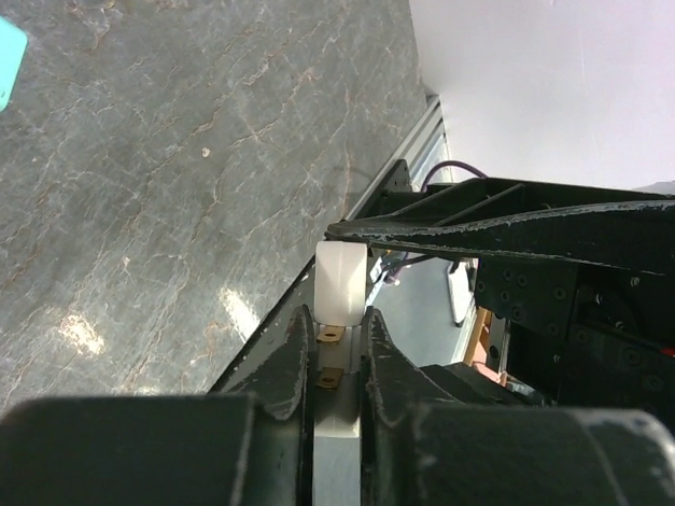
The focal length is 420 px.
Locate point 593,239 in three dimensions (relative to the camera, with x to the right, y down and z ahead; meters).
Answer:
(0.078, -0.004, 0.126)

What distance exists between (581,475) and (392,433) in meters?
0.021

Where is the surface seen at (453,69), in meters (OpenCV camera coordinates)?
(0.194, -0.306, 0.699)

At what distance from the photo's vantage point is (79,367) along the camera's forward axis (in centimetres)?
24.1

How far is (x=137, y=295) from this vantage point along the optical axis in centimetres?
27.0

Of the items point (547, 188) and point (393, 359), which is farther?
point (547, 188)

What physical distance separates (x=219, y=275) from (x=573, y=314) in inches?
9.84

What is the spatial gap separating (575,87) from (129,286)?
0.683 meters

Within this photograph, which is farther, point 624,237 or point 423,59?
point 423,59

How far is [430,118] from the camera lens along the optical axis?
70.9 cm

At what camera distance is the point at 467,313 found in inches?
38.65

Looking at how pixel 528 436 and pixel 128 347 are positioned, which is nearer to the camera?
pixel 528 436

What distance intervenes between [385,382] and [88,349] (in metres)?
0.230

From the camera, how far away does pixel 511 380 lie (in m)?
0.191

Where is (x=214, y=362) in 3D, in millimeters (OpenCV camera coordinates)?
(-96, 85, 330)

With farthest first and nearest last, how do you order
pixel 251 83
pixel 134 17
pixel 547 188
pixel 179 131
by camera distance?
pixel 251 83 > pixel 179 131 > pixel 134 17 > pixel 547 188

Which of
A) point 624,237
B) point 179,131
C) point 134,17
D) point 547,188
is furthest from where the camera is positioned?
point 179,131

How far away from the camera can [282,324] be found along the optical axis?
0.399 metres

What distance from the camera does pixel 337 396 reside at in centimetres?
11.6

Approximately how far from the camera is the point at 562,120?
0.680m

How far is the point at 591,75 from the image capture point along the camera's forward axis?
622 millimetres

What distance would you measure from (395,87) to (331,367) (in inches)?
21.21

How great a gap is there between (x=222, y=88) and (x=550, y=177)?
640 mm
